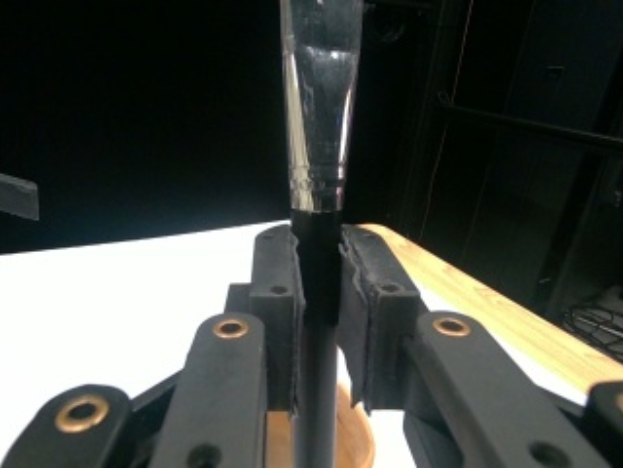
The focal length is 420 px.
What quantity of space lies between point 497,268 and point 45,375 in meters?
1.46

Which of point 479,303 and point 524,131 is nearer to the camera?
point 479,303

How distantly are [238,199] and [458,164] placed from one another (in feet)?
2.66

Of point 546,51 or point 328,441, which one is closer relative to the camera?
point 328,441

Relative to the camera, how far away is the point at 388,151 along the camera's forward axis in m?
1.34

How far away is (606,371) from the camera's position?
0.38 metres

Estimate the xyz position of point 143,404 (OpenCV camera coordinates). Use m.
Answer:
(-0.024, 0.024, 0.059)

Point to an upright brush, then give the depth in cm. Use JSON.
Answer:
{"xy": [318, 117], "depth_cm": 8.1}

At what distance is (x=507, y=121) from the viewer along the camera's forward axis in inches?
45.34

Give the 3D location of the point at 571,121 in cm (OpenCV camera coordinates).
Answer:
(73.2, -31.7, 125.5)

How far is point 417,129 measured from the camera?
1321 millimetres

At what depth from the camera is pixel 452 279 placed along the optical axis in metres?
0.51

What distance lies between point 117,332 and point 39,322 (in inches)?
2.56

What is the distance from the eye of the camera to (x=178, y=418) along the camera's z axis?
0.158 feet

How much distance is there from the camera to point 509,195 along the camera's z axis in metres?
1.39

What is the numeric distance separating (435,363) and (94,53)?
2.556ft

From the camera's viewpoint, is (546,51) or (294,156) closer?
(294,156)

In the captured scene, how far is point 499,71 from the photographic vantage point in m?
1.27
